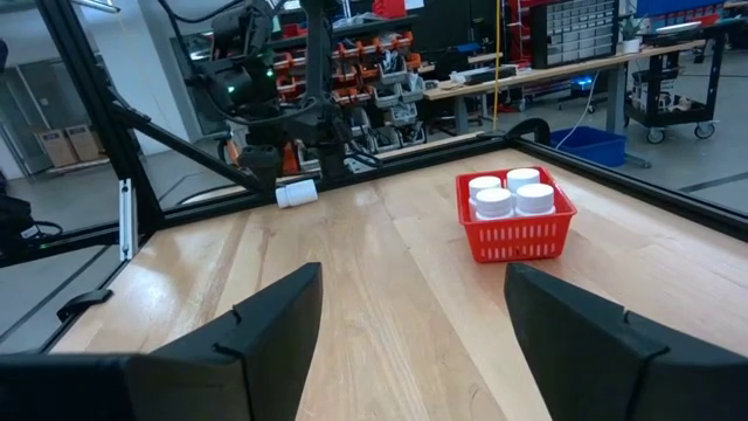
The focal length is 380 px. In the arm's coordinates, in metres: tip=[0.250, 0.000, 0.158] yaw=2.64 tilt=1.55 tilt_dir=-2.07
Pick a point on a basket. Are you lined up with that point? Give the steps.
Basket: pixel (516, 239)
Spot straight below the gripper: below the picture
Gap right in the picture ≈ 0.111 m
Gap up in the picture ≈ 0.260 m
Picture right, in the arm's axes = (cos(yaw), sin(yaw)) = (cos(2.64), sin(2.64)) = (-0.877, 0.481)
Picture up, in the arm's axes = (-sin(yaw), cos(yaw)) = (-0.481, -0.877)
Move = gap right * picture right + gap up * picture up = 0.111 * (-0.877, 0.481) + 0.260 * (-0.481, -0.877) = (-0.222, -0.175) m
Goal = tip + move = (0.250, 0.000) + (-0.222, -0.175) = (0.028, -0.175) m
Distance to move = sqrt((-0.222)^2 + (-0.175)^2) = 0.283 m
Lined up (within 0.02 m)? 0.283 >= 0.02, so no
